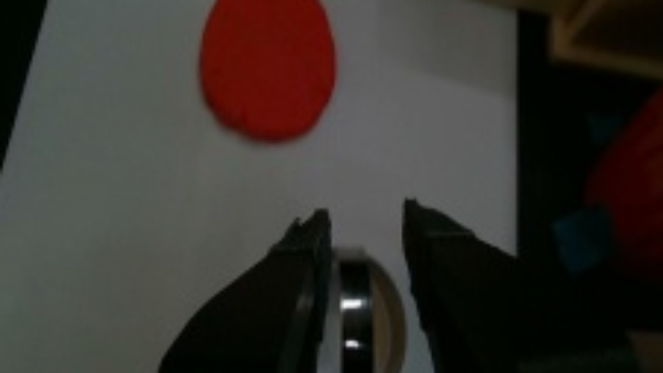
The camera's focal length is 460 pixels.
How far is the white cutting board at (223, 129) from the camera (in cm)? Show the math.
Real size ≈ 25.6 cm
Edges: (21, 99), (514, 173)
Size in the image = √((514 − 21)² + (173 − 99)²) = 499 px
Depth = focal length × real size / size in the image = 460 × 25.6 / 499 = 23.6 cm
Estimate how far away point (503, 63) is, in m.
0.257
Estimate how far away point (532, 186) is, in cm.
24.3
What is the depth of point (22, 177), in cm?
22.1
